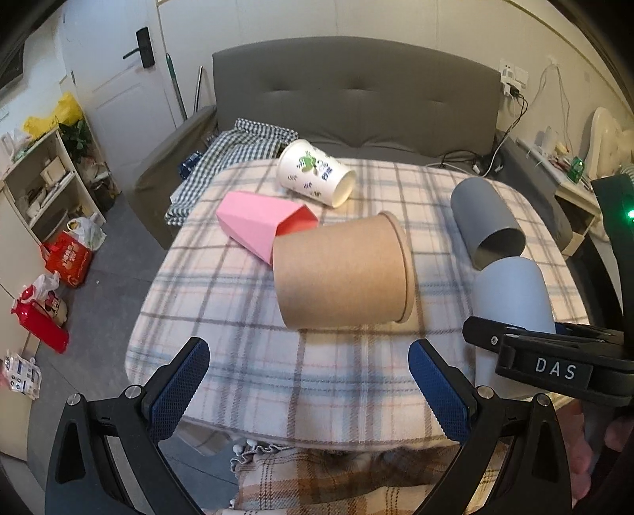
Operator: Measure the straight-line distance from the white cup near x=307, y=170 to the brown paper cup near x=348, y=272. Use a full sentence.
Robot: A string stretched from the white cup near x=307, y=170 to the brown paper cup near x=348, y=272 would measure 168 millimeters.
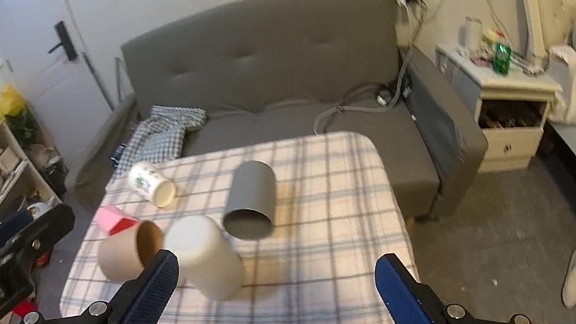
Operator: Measure the straight-line distance from the plaid blanket near x=158, y=138 to the white cup near x=146, y=181. Use a full sentence.
Robot: A string stretched from the plaid blanket near x=158, y=138 to the white cup near x=146, y=181 would measure 580 millimeters.
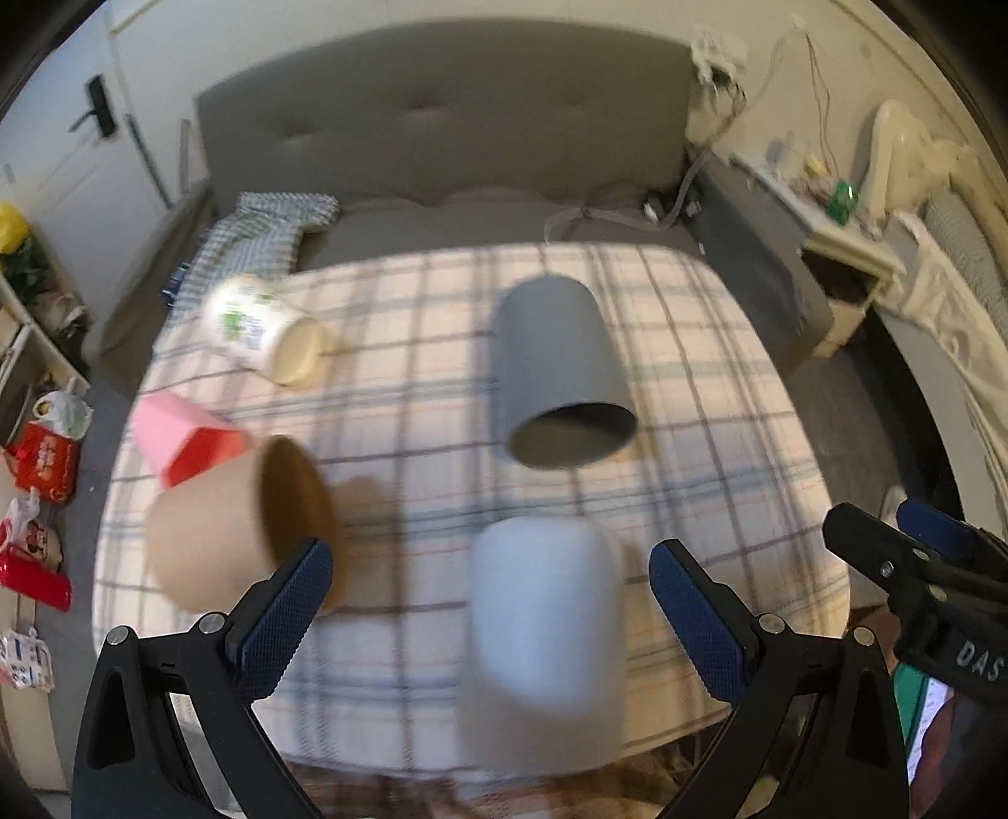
Operator: Measure the straight-line distance from the grey cup near x=565, y=402 to the white cup near x=246, y=322. Use a full sentence.
Robot: A string stretched from the grey cup near x=565, y=402 to the white cup near x=246, y=322 would measure 215 millimeters.
